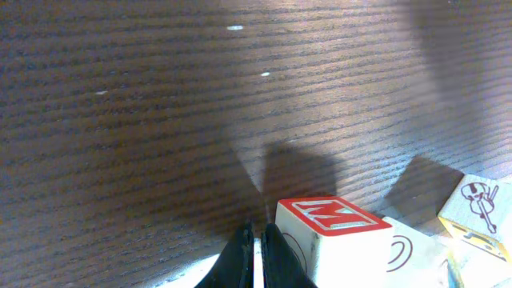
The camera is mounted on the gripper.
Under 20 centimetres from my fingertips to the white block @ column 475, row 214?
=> yes
